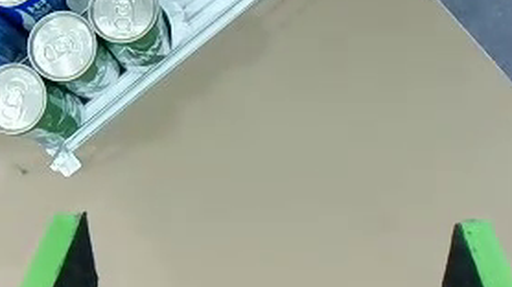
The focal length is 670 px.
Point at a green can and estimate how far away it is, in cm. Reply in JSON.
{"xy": [126, 13], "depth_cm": 48.0}
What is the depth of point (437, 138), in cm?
61.2
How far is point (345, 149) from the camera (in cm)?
60.6
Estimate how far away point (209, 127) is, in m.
0.605
